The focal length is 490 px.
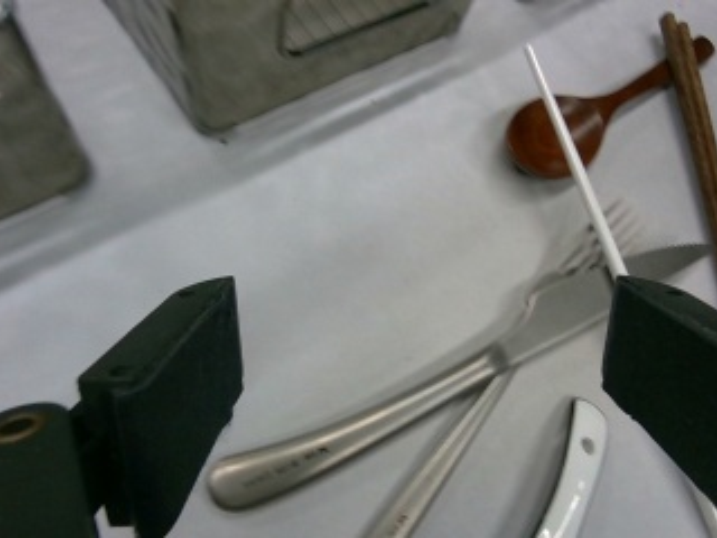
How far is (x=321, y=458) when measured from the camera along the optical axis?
0.168 metres

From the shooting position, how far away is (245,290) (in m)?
0.186

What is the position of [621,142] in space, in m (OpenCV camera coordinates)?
(0.140, -0.067, 0.249)

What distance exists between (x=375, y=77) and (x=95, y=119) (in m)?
0.122

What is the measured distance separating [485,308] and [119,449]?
16.1 centimetres

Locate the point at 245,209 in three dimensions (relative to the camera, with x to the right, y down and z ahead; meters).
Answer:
(-0.045, -0.024, 0.197)

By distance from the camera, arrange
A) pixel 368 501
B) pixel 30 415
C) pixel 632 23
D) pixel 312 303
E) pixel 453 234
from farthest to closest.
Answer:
pixel 632 23 → pixel 453 234 → pixel 312 303 → pixel 368 501 → pixel 30 415

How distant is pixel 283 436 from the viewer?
0.560 feet

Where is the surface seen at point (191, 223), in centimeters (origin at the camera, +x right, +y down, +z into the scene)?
(-6.4, -1.8, 19.1)

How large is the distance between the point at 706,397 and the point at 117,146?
0.205m

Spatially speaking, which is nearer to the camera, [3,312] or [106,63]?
[3,312]

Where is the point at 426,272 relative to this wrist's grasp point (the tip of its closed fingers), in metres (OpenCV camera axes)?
(0.013, -0.006, 0.090)

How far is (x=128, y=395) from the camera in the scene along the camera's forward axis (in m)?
0.063

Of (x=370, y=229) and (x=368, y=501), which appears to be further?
(x=370, y=229)

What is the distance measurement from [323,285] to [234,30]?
0.094 metres

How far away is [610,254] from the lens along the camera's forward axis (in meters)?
0.206

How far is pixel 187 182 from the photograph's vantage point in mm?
197

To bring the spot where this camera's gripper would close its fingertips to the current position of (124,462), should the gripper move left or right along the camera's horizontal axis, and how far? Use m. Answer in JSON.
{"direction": "left", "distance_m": 0.046}

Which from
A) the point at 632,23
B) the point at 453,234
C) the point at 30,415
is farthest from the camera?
the point at 632,23

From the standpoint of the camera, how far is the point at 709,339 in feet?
0.230

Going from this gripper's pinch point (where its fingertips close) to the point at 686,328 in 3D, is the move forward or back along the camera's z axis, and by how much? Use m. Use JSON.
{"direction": "back", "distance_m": 0.039}

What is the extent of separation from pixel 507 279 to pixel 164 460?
167 mm

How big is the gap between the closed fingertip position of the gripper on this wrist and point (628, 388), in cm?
4.5

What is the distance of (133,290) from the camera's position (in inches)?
7.03

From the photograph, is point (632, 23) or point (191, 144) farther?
point (632, 23)

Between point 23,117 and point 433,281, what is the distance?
14.9cm

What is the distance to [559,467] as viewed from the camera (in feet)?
0.569
